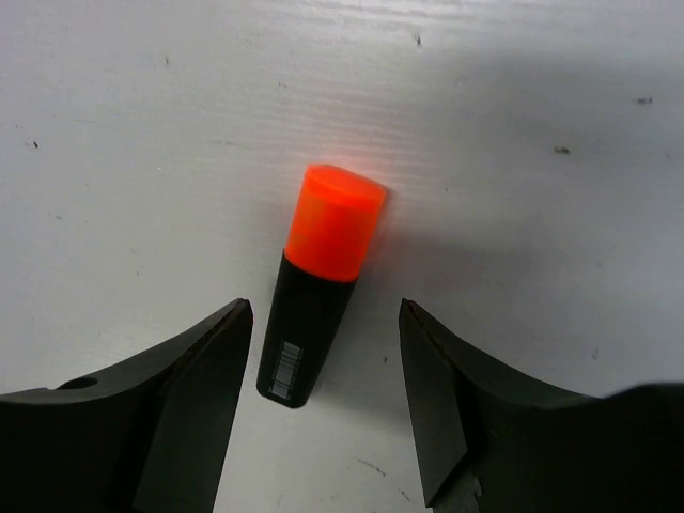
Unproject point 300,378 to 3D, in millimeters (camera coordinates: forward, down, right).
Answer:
(170, 47, -17)

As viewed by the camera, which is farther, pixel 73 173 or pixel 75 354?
pixel 75 354

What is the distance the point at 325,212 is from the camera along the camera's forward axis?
13.1cm

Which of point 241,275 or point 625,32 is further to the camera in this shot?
point 241,275

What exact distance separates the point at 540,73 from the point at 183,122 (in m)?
0.11

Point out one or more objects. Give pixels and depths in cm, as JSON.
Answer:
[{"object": "orange-capped black highlighter", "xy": [321, 266], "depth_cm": 13.9}]

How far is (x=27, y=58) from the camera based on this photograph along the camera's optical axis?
0.15 m

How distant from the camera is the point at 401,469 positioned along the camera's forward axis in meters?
0.20

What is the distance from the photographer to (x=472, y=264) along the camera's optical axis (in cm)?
14.2

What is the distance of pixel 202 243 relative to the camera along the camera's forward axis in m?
0.17

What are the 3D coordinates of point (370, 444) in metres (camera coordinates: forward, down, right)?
(0.194, 0.084, 0.013)

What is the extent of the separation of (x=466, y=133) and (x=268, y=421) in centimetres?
15.9

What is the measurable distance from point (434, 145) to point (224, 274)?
96mm

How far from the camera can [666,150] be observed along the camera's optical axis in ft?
0.37

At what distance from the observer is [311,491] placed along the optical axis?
22.2cm

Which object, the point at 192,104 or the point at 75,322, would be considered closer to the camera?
the point at 192,104

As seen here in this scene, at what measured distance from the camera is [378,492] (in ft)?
0.68

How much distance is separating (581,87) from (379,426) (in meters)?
0.15
